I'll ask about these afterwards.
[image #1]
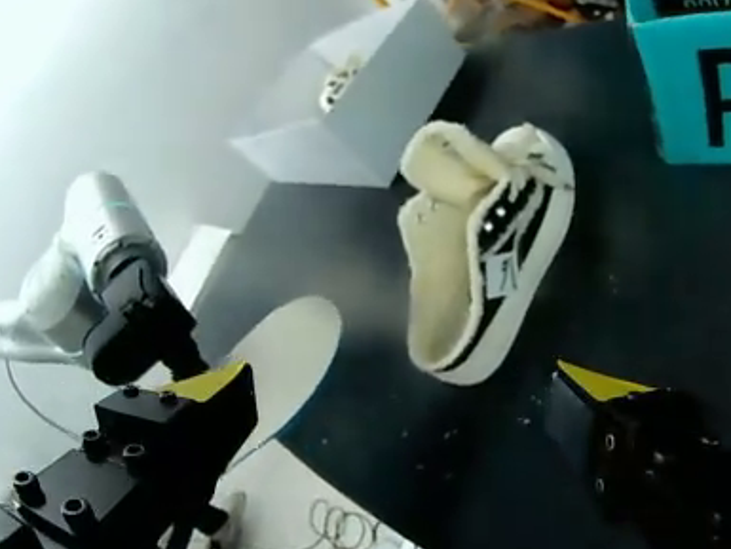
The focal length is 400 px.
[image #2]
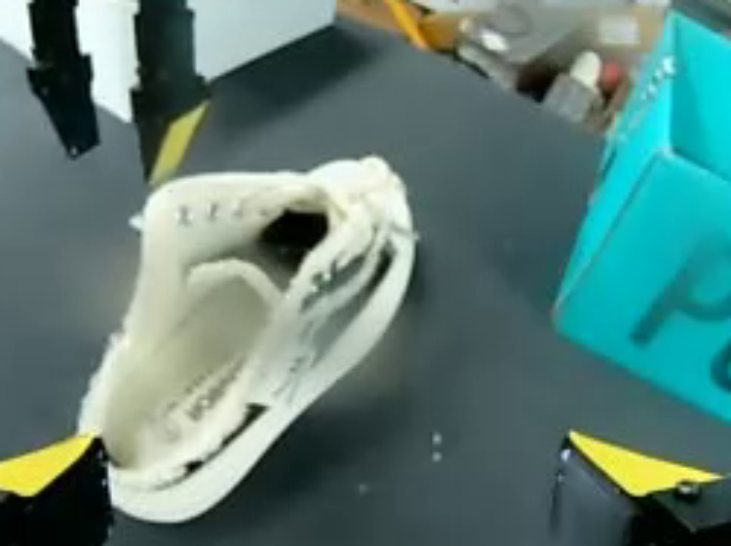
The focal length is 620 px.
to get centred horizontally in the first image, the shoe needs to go left.
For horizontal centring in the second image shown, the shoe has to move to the right.
